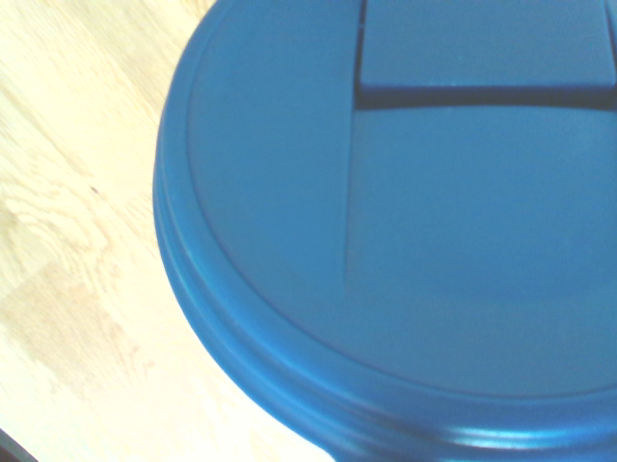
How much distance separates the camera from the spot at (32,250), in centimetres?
About 37.0 cm
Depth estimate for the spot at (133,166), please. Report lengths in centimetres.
About 36.8 cm
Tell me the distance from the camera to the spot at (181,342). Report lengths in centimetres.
About 41.2 cm
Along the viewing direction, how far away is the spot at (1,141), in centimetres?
About 34.8 cm
